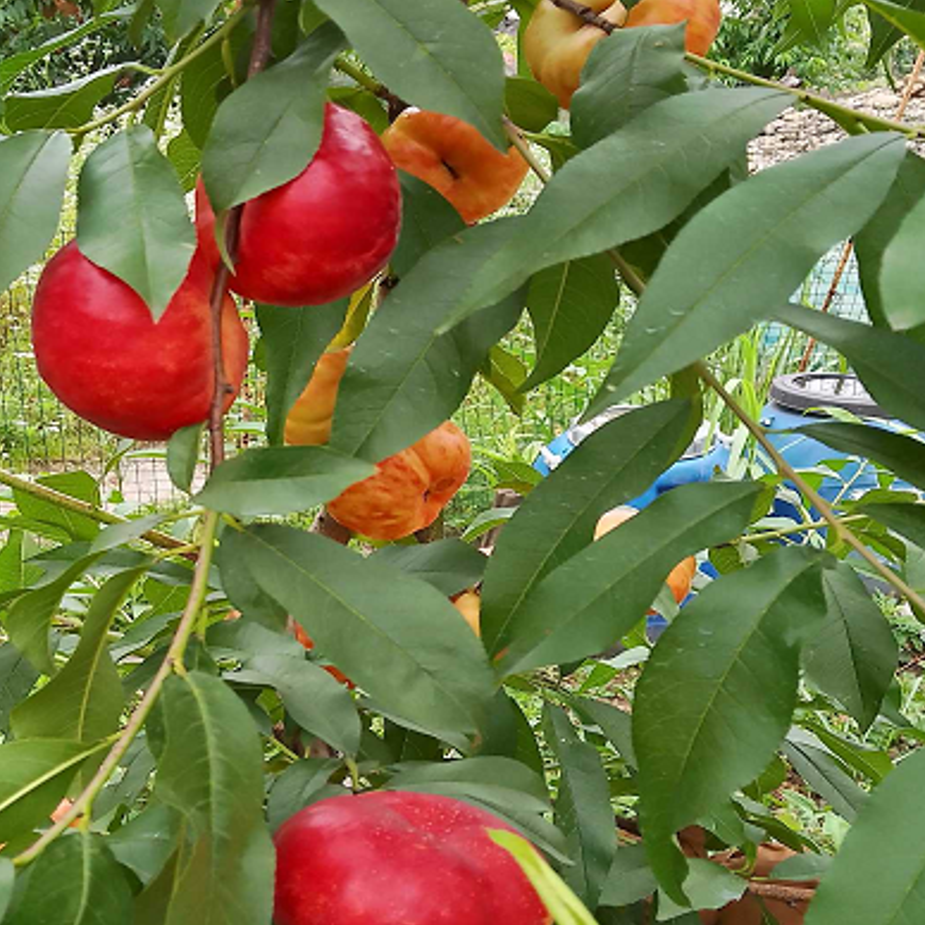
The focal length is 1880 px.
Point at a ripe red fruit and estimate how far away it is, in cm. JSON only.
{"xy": [401, 890], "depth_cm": 49.1}
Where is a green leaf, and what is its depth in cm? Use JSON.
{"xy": [213, 845], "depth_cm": 46.6}
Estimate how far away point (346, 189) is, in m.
0.543
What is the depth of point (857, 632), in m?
0.663
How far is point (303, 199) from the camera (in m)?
0.538
